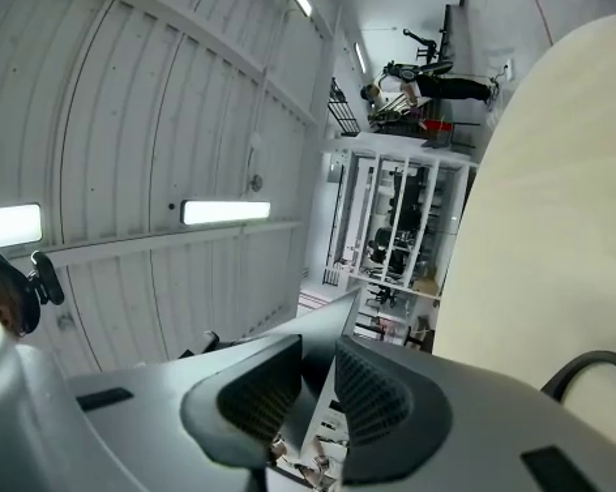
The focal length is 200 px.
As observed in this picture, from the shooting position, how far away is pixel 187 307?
6.760 feet

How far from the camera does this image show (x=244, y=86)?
6.521 feet

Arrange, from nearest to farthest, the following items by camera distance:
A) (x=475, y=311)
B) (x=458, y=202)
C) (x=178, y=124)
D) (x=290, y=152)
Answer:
(x=475, y=311) < (x=178, y=124) < (x=458, y=202) < (x=290, y=152)

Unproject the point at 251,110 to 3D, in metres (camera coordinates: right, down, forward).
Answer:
(-0.764, -1.763, 2.214)

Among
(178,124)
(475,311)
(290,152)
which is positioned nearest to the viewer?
(475,311)

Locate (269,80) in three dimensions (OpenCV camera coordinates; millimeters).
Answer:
(-524, -2118, 2045)

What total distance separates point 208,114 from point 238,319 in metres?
2.79

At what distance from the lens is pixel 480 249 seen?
0.50 m

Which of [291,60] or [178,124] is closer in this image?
[178,124]

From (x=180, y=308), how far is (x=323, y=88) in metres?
4.40

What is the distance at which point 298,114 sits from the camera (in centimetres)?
303.4

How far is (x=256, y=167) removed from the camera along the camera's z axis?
262.9 centimetres

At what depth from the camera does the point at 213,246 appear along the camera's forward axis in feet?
7.47

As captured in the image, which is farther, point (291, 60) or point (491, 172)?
point (291, 60)

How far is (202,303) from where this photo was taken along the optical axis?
2270 millimetres

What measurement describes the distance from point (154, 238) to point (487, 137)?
3.82m

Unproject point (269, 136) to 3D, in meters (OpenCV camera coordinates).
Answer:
(-0.593, -1.635, 2.687)

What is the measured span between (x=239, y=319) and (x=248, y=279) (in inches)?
25.36

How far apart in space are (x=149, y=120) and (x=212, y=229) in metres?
1.19

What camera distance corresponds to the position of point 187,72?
4.361 feet

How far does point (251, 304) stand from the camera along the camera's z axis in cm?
319.6

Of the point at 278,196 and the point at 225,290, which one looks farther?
the point at 278,196

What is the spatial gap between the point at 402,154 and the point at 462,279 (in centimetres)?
277.7
